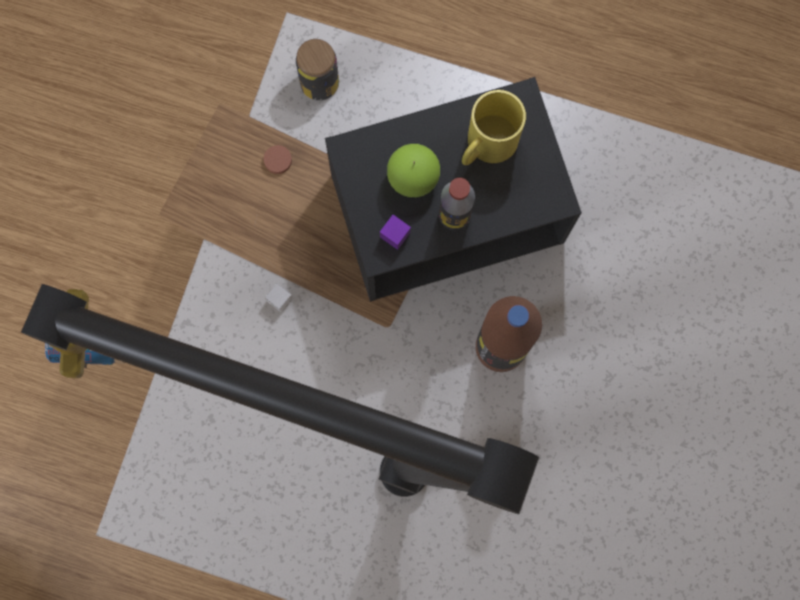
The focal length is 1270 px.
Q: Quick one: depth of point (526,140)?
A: From the look of it, point (526,140) is 202 centimetres from the camera.
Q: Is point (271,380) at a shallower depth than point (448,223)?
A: yes
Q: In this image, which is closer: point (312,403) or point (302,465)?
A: Checking point (312,403) against point (302,465), the one with less depth is point (312,403).
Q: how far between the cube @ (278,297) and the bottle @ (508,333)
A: The distance separating the cube @ (278,297) and the bottle @ (508,333) is roughly 45 centimetres.
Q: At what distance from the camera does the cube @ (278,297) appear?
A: The camera is separated from the cube @ (278,297) by 216 centimetres.
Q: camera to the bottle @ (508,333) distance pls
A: Measured from the camera, the bottle @ (508,333) is 191 centimetres away.
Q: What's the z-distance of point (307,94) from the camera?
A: From the viewpoint of this photo, point (307,94) is 224 centimetres away.
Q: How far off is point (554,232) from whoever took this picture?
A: Measured from the camera, point (554,232) is 220 centimetres away.
